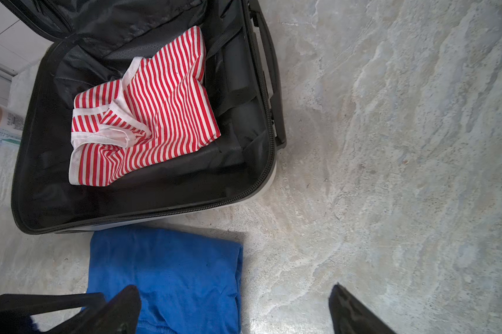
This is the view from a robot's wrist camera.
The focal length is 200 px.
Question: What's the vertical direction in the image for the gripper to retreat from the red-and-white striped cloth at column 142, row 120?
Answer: down

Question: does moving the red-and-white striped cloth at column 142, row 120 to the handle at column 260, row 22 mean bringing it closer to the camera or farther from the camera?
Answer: closer

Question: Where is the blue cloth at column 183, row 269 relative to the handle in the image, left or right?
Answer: left

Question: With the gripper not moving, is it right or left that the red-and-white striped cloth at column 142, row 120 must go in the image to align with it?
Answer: right

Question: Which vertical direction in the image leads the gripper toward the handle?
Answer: up

